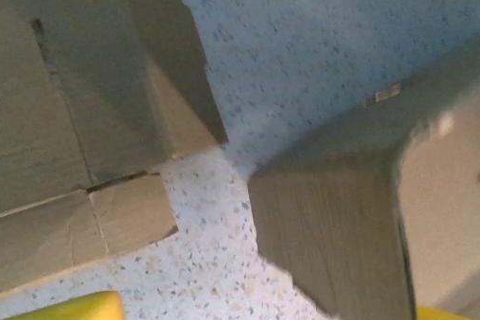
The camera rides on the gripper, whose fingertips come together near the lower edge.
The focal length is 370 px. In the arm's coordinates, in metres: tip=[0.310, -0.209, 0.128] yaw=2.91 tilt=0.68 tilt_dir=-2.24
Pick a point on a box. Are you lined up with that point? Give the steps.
Box: pixel (61, 99)
Where the gripper would land if lowered straight down: (175, 267)
Error right in the image ≈ -0.061 m
Error up in the image ≈ 0.084 m
Image right, in the arm's axes = (cos(yaw), sin(yaw)) = (cos(2.91), sin(2.91)) = (-0.973, 0.230)
Image up, in the arm's axes = (-sin(yaw), cos(yaw)) = (-0.230, -0.973)
Move = error right × image right + error up × image up = -0.061 × (-0.973, 0.230) + 0.084 × (-0.230, -0.973) = (0.040, -0.096) m
Goal = tip + move = (0.310, -0.209) + (0.040, -0.096) = (0.350, -0.305) m
Distance to move = √(0.040² + (-0.096)²) = 0.104 m
Lined up (within 0.02 m)? 0.104 ≥ 0.02, so no
